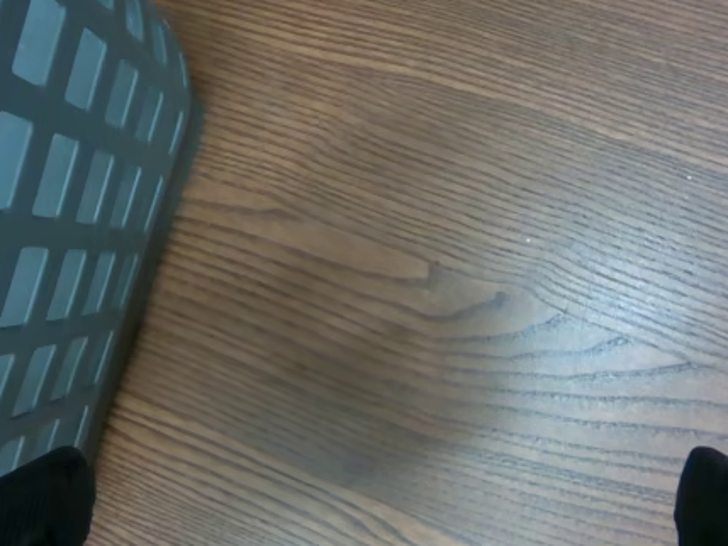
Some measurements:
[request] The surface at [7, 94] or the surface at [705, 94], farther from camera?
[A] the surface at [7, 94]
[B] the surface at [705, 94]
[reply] [B] the surface at [705, 94]
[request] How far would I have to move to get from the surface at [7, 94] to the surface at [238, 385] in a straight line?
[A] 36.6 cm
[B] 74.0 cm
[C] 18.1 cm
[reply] [C] 18.1 cm
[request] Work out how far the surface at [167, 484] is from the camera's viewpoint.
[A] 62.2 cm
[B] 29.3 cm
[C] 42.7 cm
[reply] [B] 29.3 cm
